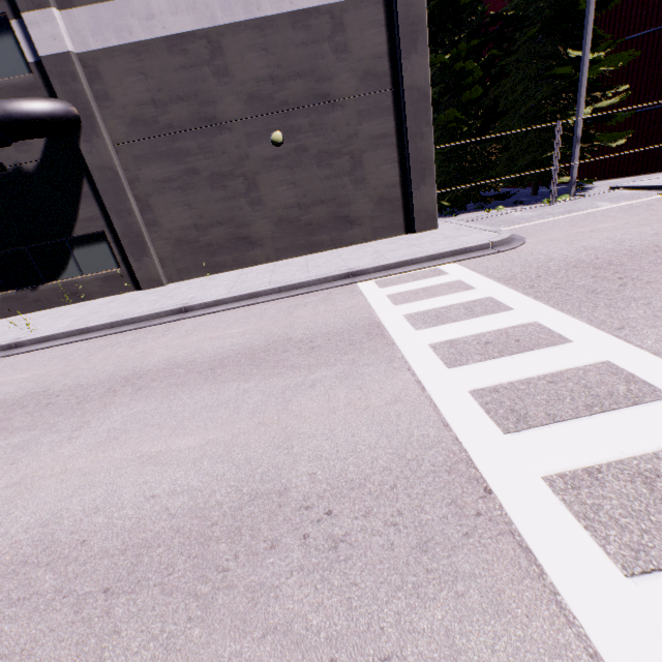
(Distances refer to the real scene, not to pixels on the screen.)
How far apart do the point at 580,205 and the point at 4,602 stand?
17.8 m

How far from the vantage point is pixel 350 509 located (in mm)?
3041

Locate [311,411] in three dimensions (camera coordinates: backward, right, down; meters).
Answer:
(-4.47, -0.26, 1.08)

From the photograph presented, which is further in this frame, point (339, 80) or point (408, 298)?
point (339, 80)

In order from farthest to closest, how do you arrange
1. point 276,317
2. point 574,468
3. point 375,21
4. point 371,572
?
point 375,21
point 276,317
point 574,468
point 371,572

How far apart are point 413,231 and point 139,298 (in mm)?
10635

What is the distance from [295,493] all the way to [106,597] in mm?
1704

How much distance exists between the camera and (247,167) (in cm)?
1190

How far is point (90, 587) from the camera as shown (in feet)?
9.30

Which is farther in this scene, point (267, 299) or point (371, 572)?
point (267, 299)

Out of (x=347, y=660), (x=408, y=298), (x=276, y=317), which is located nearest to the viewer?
(x=347, y=660)

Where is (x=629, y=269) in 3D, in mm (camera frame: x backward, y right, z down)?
(-6773, 6107, -1259)

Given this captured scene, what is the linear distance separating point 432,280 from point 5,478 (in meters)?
8.62

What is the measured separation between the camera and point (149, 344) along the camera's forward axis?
8.02 metres

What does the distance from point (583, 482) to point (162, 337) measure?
27.9ft

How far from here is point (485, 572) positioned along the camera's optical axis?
238 cm

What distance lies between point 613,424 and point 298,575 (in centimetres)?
335

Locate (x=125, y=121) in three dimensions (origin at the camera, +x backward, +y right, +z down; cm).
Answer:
(-1102, -684, -698)

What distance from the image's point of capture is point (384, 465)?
3416mm

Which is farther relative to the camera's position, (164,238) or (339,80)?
(164,238)

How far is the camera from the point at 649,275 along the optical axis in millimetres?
6336

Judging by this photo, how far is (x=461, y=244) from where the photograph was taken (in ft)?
33.0

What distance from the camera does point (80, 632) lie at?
253 centimetres
